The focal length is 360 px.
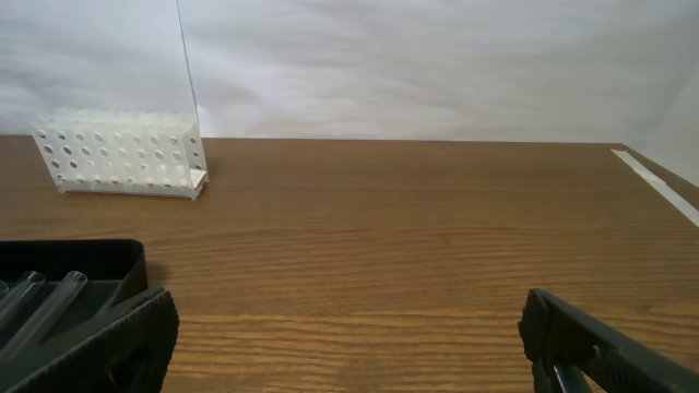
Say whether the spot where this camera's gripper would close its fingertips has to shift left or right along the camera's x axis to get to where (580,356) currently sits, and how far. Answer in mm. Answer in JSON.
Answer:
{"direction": "right", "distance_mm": 48}

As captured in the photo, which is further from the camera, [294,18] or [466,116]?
[466,116]

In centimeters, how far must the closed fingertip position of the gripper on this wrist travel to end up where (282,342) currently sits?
20.8

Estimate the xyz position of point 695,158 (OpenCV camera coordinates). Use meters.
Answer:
(0.571, -0.068, 0.585)

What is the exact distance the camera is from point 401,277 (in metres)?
0.35

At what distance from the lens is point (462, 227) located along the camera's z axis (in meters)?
0.42

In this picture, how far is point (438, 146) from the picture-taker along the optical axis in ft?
2.05

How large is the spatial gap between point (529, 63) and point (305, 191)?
0.42m

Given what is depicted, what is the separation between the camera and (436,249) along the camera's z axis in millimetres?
388

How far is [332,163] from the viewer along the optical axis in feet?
1.83

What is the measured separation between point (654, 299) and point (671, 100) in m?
0.49

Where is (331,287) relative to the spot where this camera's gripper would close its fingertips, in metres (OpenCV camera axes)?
(-0.016, 0.052, 0.236)

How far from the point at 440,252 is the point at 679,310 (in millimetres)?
218

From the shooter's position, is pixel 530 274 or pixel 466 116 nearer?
pixel 530 274

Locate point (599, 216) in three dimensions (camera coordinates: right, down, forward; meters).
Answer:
(0.322, 0.021, 0.455)

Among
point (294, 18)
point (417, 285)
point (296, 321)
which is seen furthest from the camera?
point (294, 18)

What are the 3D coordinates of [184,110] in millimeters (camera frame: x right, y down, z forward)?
(-272, -148, 593)

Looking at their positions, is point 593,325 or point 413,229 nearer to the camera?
point 593,325

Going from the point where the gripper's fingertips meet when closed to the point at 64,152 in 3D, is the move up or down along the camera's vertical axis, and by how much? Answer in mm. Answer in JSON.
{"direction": "up", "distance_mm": 88}

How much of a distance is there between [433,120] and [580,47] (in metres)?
0.26

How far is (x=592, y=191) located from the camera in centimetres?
50.9

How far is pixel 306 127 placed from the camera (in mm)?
624

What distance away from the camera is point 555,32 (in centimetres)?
55.9

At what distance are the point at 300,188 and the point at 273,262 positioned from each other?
0.491 feet

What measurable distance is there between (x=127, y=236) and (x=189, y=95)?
28.6cm

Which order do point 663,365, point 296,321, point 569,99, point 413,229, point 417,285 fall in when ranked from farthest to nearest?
1. point 569,99
2. point 413,229
3. point 417,285
4. point 296,321
5. point 663,365

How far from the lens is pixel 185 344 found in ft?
0.91
